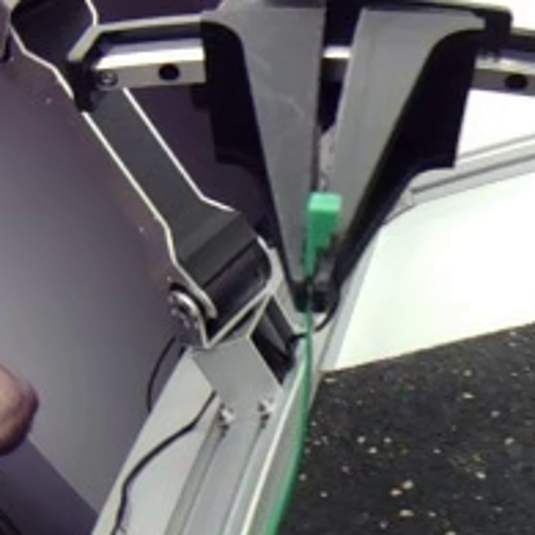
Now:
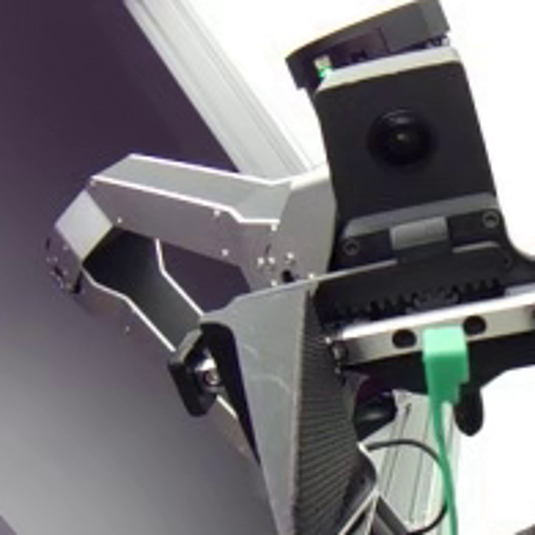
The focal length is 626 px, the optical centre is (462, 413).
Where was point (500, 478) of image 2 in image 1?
[399, 299]
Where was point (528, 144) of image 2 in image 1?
out of view
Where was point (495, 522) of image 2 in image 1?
[384, 341]
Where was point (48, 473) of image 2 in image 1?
out of view
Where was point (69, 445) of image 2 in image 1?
out of view
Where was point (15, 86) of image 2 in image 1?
out of view
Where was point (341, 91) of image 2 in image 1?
out of view
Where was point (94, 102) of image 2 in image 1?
out of view
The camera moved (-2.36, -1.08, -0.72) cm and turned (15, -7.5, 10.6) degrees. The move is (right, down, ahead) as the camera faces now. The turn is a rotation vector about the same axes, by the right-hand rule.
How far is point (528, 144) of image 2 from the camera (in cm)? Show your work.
In image 1: out of view, so can't triangulate
Estimated depth: about 72.2 cm
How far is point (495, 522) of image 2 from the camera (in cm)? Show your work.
In image 1: (384, 341)
Lens distortion: small
Corrected for the turn = (384, 341) rotated by (-15, 7.5, -10.6) degrees = (469, 513)
Parallax in x = 469 - 495 = -26 px
Pixels from centre = 469 - 462 = 7 px
Depth = (focal length * move right - pixels from centre * move ahead) / parallax = (626 * (-2.36) - 7 * (-0.72)) / (-26) = (-1477.36 - (-5.04)) / (-26) = -1472.32 / (-26) = 56.6 cm
